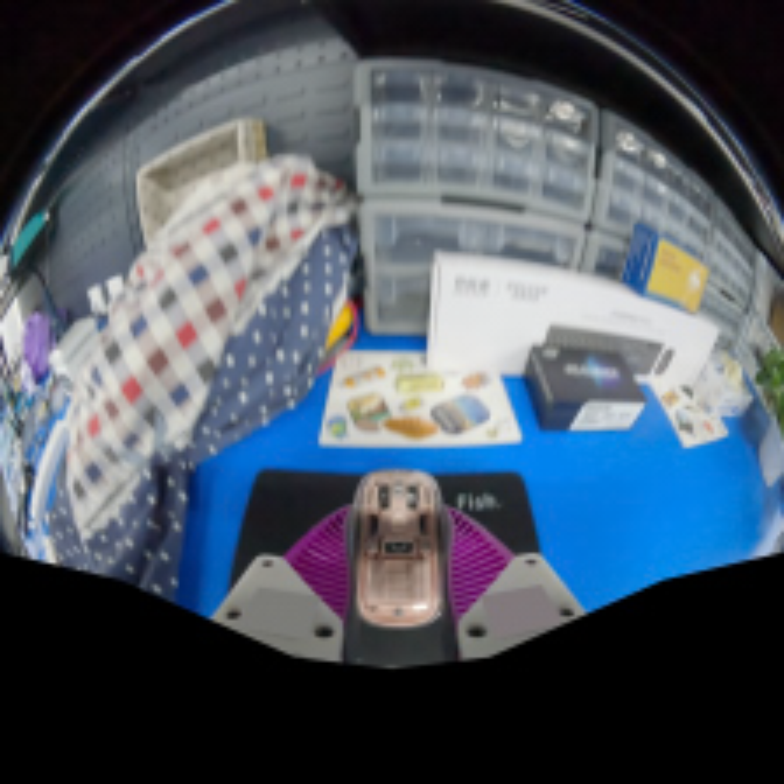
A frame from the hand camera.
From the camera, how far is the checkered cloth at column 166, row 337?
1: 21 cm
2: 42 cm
1
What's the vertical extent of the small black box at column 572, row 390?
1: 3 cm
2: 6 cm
2
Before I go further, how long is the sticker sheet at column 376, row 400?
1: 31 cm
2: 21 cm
2
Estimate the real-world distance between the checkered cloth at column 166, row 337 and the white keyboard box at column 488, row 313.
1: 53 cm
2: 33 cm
2
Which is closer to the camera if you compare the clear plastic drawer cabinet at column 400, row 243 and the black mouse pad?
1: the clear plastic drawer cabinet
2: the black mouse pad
2
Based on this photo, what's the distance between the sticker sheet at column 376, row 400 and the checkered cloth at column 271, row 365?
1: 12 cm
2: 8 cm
1
